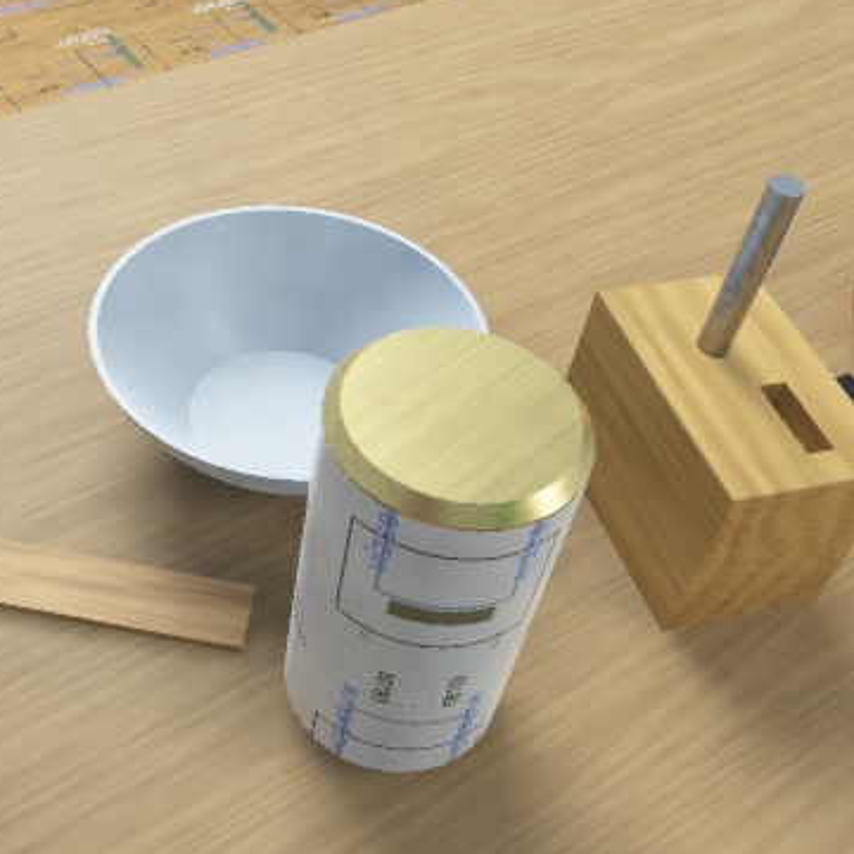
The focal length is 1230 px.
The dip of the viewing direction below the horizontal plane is 45°.
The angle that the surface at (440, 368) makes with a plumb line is 90°.
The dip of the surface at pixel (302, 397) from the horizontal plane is 0°.
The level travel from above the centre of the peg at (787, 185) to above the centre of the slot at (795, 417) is 36 millimetres.
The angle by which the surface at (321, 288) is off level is 51°.
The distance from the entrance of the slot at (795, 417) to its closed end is 10 millimetres.
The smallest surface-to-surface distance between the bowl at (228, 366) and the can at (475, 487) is 15 millimetres.
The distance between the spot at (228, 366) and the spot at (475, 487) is 207 millimetres.
